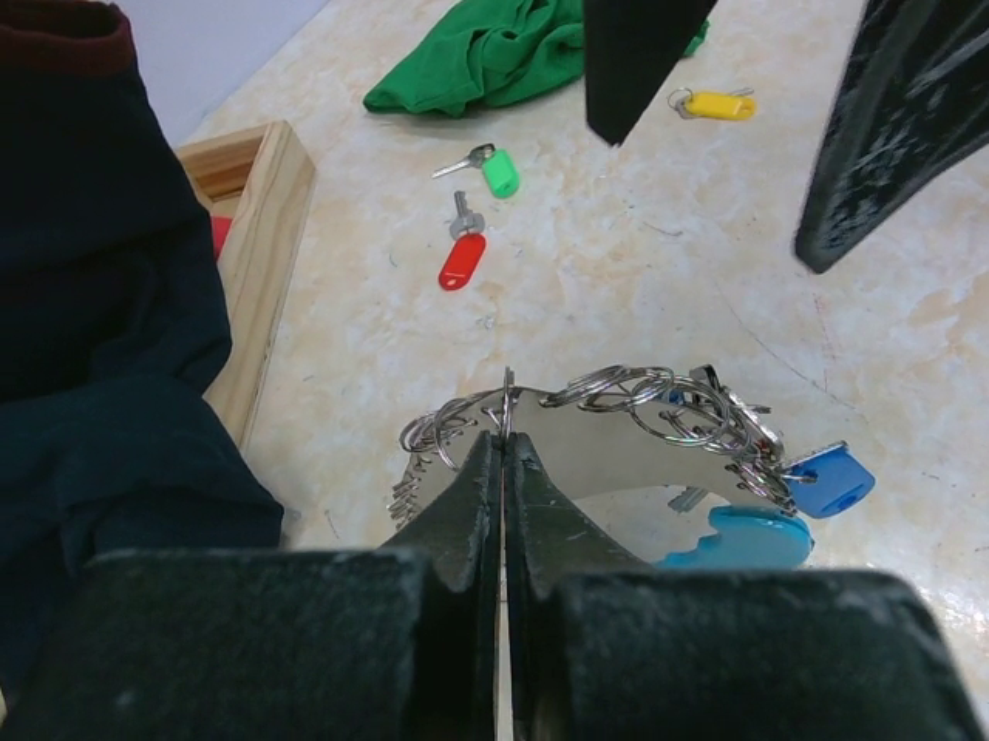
<question>I need to line up with the keys at 461,260. How far sideways?</question>
<answer>Best guess: 3 cm to the left.</answer>
